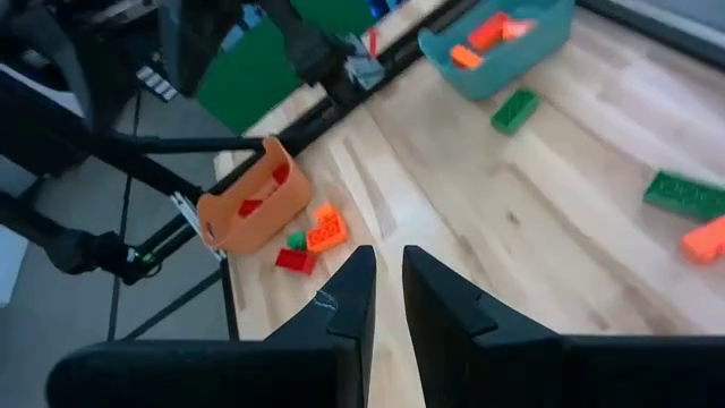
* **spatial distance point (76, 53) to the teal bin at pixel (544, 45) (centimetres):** 54.3
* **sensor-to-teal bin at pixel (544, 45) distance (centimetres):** 52.0
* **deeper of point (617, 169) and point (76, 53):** point (617, 169)
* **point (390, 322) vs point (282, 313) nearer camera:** point (390, 322)
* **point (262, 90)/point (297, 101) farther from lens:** point (262, 90)
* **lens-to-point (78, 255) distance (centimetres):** 69.9
